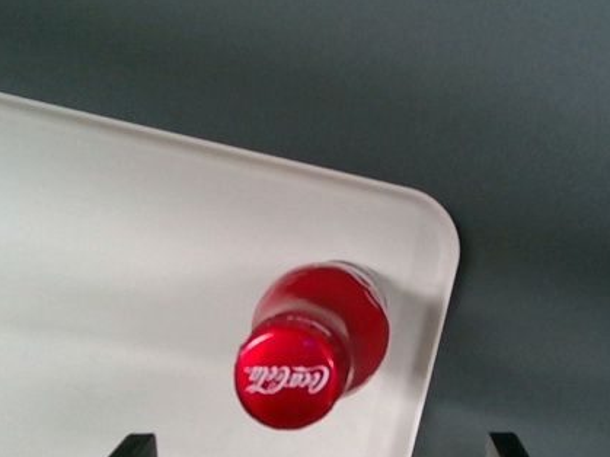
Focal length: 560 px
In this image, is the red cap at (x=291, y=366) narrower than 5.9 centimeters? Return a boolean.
True
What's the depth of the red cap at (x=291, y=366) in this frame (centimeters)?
The scene depth at the red cap at (x=291, y=366) is 13.8 centimeters.
